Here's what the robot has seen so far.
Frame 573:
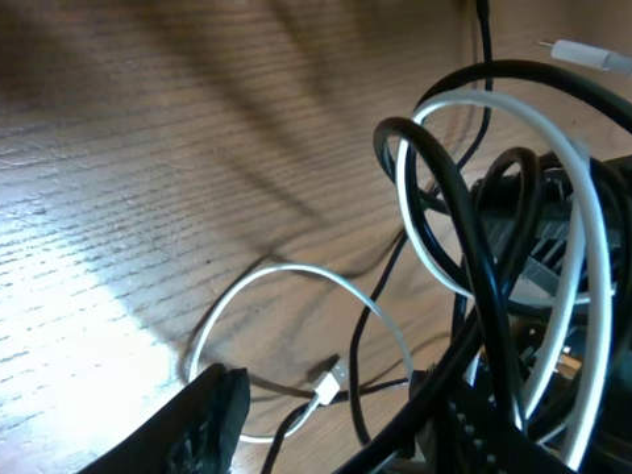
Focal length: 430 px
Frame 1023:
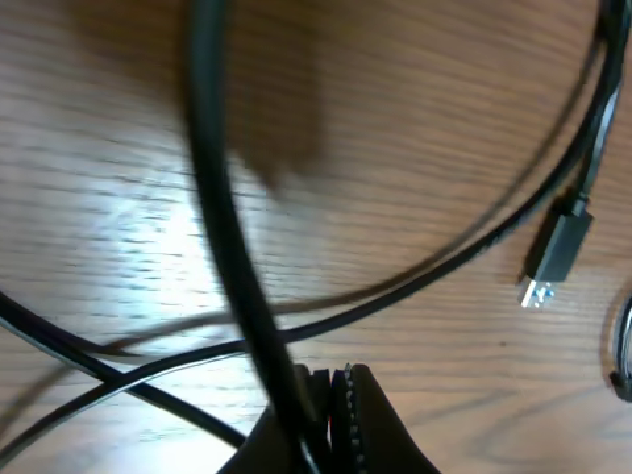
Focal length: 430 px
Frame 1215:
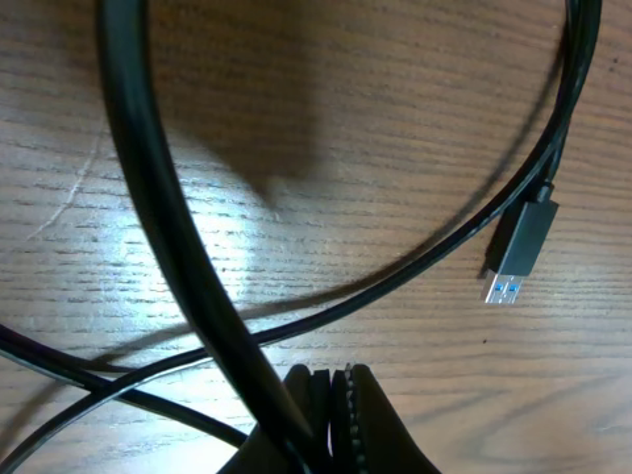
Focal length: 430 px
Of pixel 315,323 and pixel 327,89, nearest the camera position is pixel 327,89.
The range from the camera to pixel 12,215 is 10.0 centimeters.
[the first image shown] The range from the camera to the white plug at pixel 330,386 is 26.6 centimeters.
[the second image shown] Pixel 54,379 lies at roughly 13.1 centimeters from the camera.
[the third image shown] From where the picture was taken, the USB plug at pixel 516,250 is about 14.4 centimeters away.
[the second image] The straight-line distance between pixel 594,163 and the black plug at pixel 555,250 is 3.3 centimeters.
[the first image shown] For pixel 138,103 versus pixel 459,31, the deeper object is pixel 459,31.
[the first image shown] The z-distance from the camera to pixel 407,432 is 8.2 centimeters.
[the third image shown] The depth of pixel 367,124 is 11.1 centimeters.
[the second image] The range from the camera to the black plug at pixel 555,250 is 15.1 centimeters.
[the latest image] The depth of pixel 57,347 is 12.2 centimeters.
